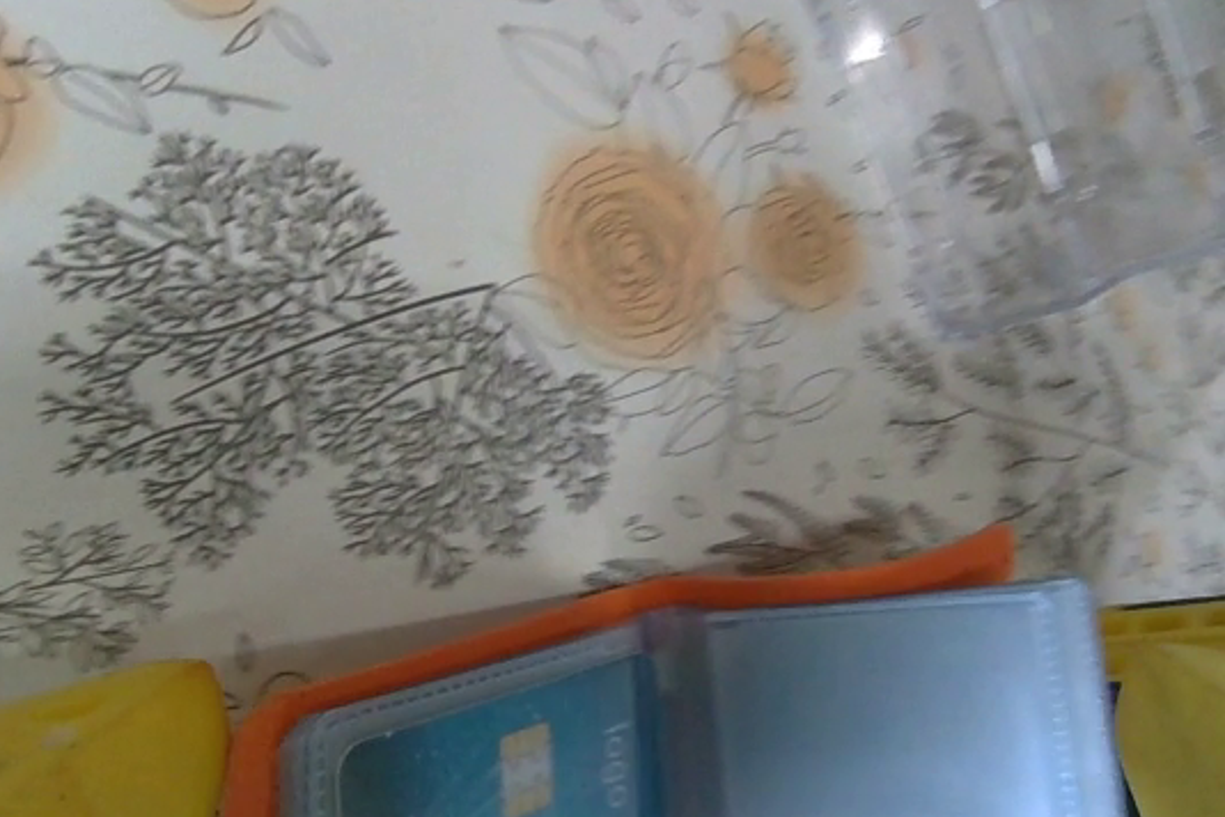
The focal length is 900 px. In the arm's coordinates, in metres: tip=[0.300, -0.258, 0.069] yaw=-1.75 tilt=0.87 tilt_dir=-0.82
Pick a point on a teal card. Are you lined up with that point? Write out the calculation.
Teal card: at (489, 813)
Spot straight below the gripper: (498, 661)
Gap right in the image ≈ -0.002 m
Gap up in the image ≈ -0.020 m
Image right, in the arm's axes = (cos(yaw), sin(yaw)) = (cos(-1.75), sin(-1.75)) = (-0.178, -0.984)
Image up, in the arm's axes = (-sin(yaw), cos(yaw)) = (0.984, -0.178)
Move = gap right * image right + gap up * image up = -0.002 * (-0.178, -0.984) + (-0.020) * (0.984, -0.178) = (-0.019, 0.006) m
Goal = tip + move = (0.300, -0.258) + (-0.019, 0.006) = (0.281, -0.252) m
Length of the move = sqrt((-0.019)^2 + 0.006^2) = 0.01992 m
Lined up (within 0.02 m)? 0.01992 < 0.02, so yes
